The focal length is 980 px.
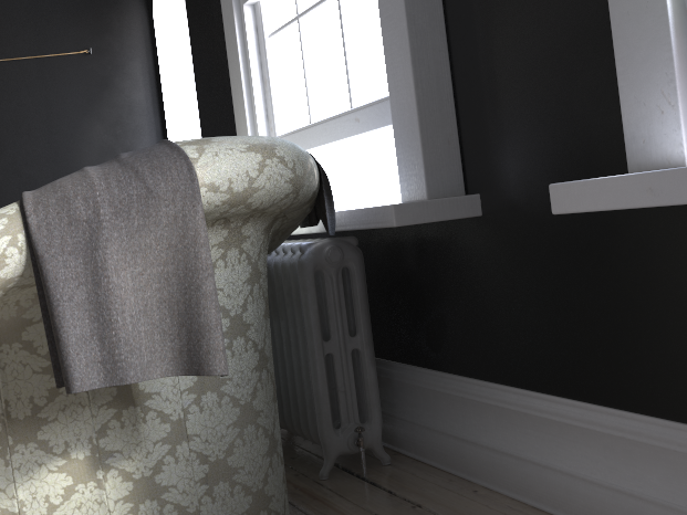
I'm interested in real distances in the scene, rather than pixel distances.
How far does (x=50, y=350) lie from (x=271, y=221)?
32.5 inches

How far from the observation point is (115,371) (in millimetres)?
2165

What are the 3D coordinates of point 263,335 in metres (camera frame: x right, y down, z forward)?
(-0.22, 0.22, 2.75)

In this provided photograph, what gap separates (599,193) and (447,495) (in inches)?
54.6

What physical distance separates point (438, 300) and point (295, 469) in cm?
85

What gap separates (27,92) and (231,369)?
428 centimetres

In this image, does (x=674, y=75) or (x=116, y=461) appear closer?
(x=674, y=75)

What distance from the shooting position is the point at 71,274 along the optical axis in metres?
2.14

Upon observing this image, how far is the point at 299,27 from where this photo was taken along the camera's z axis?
158 inches

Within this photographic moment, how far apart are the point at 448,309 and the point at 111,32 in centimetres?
408

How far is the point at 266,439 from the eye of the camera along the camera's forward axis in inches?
106

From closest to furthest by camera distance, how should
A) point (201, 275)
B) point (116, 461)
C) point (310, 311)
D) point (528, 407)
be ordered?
point (201, 275)
point (116, 461)
point (528, 407)
point (310, 311)

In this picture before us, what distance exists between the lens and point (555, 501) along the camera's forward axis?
2.73 m

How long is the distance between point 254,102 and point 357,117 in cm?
101

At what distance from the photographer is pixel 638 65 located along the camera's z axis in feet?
6.71

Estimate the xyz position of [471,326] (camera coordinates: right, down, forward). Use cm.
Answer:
(41, 22, 312)

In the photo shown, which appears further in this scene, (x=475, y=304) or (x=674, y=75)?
(x=475, y=304)

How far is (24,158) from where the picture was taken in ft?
20.5

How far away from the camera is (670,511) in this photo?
2.31 m

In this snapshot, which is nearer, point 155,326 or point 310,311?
point 155,326

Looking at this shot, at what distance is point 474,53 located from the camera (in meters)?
2.89

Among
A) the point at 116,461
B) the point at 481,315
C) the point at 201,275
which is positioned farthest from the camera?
the point at 481,315

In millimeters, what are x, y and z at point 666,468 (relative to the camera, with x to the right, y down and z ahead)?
(758, 494, 2318)
